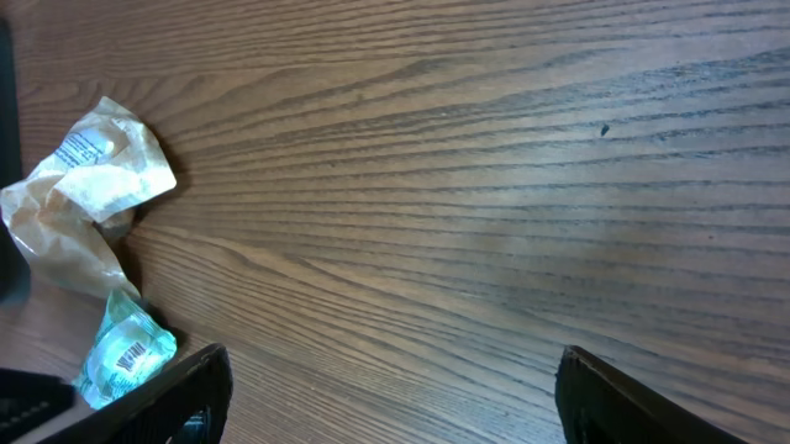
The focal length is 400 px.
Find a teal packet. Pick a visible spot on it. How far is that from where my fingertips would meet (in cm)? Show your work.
Where the fingertips would meet: pixel (390, 367), depth ≈ 9.5 cm
Teal packet: pixel (132, 350), depth ≈ 31.1 cm
Ahead = object depth − fingertip depth = 31.1 − 9.5 = 21.6 cm
Right of the fingertips ≈ -20.3 cm
Down from the fingertips ≈ 6.8 cm
Total distance = √(ahead² + right² + down²) = √(21.6² + (-20.3)² + 6.8²) = 30.4 cm
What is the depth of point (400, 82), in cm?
21.4
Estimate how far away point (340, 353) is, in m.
0.250
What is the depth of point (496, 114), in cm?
19.1
